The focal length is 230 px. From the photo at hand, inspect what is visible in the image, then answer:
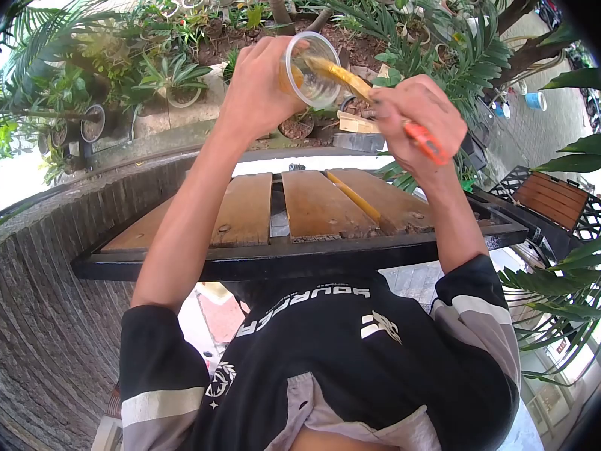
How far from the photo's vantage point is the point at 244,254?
28.9 cm

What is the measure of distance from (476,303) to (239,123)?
32.3 cm

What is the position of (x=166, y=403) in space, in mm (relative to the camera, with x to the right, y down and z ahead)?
(-121, 165, 138)

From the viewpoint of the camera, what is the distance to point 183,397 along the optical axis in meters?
0.159

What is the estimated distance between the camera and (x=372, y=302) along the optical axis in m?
0.270

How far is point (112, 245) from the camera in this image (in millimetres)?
304

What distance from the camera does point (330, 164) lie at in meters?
0.946

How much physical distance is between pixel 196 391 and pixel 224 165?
0.776 ft

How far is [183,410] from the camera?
0.146m

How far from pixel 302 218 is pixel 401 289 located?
1.625 meters

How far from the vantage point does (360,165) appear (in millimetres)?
915

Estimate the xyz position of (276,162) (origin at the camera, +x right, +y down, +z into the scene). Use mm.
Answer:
(-101, -270, 965)

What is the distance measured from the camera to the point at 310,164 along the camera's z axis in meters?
0.979

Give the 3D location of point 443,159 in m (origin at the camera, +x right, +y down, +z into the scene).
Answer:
(0.106, -0.048, 0.142)

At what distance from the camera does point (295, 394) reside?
0.525 ft
